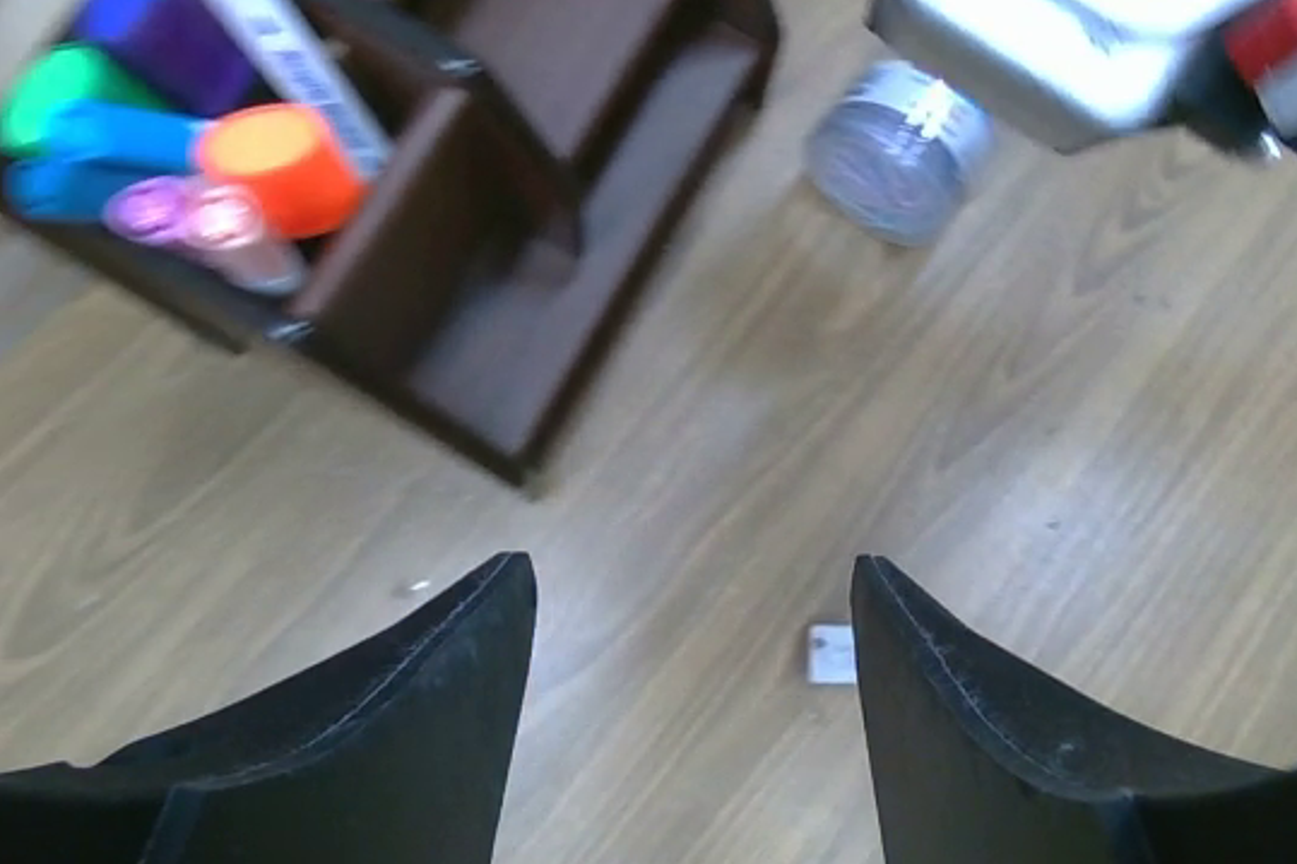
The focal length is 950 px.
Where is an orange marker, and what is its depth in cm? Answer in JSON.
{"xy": [277, 150], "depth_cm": 20.1}
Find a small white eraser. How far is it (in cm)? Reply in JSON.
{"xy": [833, 663], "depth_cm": 33.2}
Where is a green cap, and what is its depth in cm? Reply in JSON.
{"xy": [68, 73], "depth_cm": 19.8}
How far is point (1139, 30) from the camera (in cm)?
12.1
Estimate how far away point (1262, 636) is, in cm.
35.6
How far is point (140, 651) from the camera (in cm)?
32.7
